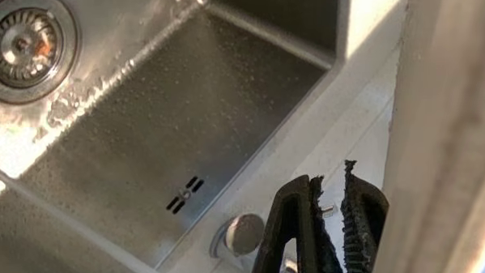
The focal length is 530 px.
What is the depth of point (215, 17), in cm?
67.6
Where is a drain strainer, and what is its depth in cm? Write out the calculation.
Location: (27, 36)
Edges: (0, 0), (47, 93)
Size in the image = √((47 - 0)² + (93 - 0)²) = 104 px
Real size ≈ 10.6 cm
Distance = focal length × real size / size in the image = 530 × 10.6 / 104 = 54.0 cm
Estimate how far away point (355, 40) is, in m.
0.631
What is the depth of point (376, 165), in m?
0.689
